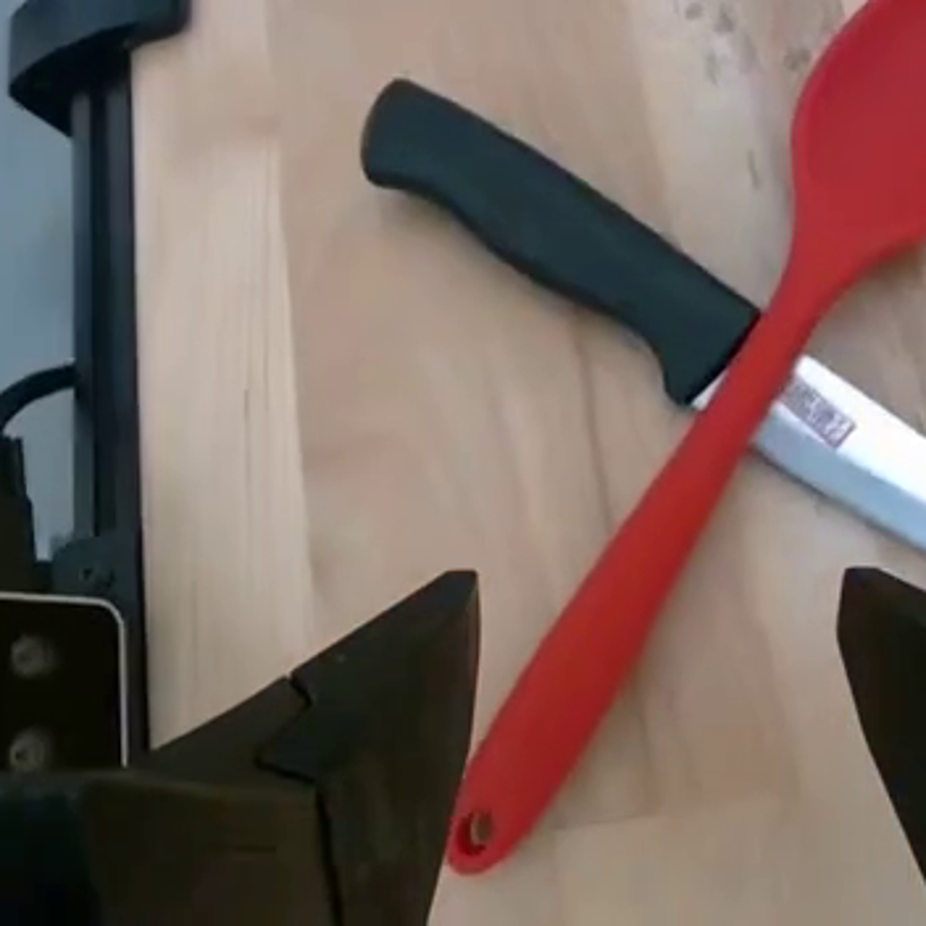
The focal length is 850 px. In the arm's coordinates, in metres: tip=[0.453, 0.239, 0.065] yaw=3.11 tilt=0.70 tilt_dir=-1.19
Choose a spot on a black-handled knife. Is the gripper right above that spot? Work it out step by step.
Black-handled knife: pixel (703, 335)
Where the gripper would land: (725, 628)
Offset right in the image ≈ 0.000 m
Offset up in the image ≈ 0.056 m
Image right, in the arm's axes = (cos(yaw), sin(yaw)) = (cos(3.11), sin(3.11)) = (-1.000, 0.032)
Image up, in the arm's axes = (-sin(yaw), cos(yaw)) = (-0.032, -1.000)
Move = offset right * image right + offset up * image up = 0.000 * (-1.000, 0.032) + 0.056 * (-0.032, -1.000) = (-0.002, -0.056) m
Target = tip + move = (0.453, 0.239) + (-0.002, -0.056) = (0.451, 0.183) m
Length of the move = sqrt((-0.002)^2 + (-0.056)^2) = 0.056 m
Lined up (within 0.02 m)? 0.056 >= 0.02, so no
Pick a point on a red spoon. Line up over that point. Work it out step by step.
Red spoon: pixel (782, 351)
Where the gripper would land: (725, 628)
Offset right in the image ≈ 0.014 m
Offset up in the image ≈ 0.049 m
Image right, in the arm's axes = (cos(yaw), sin(yaw)) = (cos(3.11), sin(3.11)) = (-1.000, 0.032)
Image up, in the arm's axes = (-sin(yaw), cos(yaw)) = (-0.032, -1.000)
Move = offset right * image right + offset up * image up = 0.014 * (-1.000, 0.032) + 0.049 * (-0.032, -1.000) = (-0.016, -0.049) m
Target = tip + move = (0.453, 0.239) + (-0.016, -0.049) = (0.437, 0.190) m
Length of the move = sqrt((-0.016)^2 + (-0.049)^2) = 0.052 m
Lined up before the move (within 0.02 m)? 0.052 >= 0.02, so no
